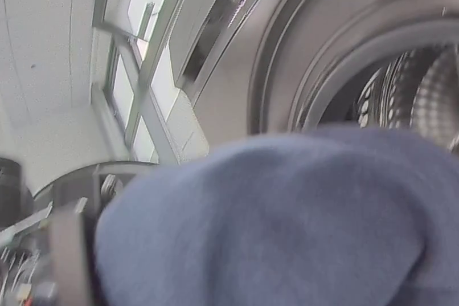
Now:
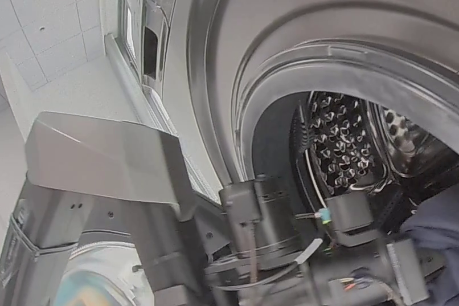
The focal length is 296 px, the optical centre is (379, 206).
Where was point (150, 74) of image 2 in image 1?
[188, 76]
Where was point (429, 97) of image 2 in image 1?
out of view
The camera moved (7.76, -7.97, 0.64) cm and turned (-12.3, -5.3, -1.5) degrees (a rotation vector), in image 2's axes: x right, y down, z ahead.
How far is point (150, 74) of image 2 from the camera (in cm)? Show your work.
In image 1: (188, 76)
Lens distortion: too large to triangulate
Depth: about 30.5 cm
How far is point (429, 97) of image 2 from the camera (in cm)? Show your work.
In image 1: out of view, so can't triangulate
Depth: about 10.4 cm
